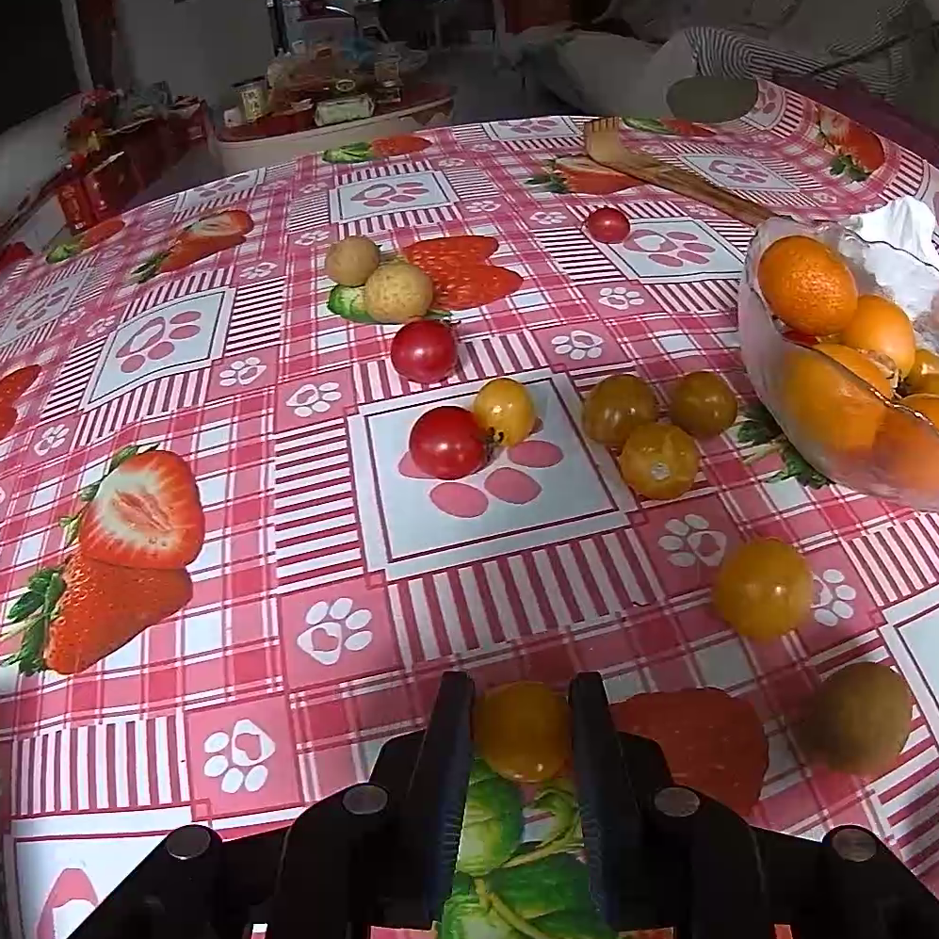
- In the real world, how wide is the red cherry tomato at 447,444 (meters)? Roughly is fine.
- Around 0.02 meters
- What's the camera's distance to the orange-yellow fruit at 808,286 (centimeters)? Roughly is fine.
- Around 16 centimeters
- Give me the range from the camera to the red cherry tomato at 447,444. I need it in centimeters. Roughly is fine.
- Around 16 centimeters
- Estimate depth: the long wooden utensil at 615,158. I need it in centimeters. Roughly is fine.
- Around 34 centimeters
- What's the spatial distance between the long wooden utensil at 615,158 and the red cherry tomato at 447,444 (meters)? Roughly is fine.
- Around 0.31 meters
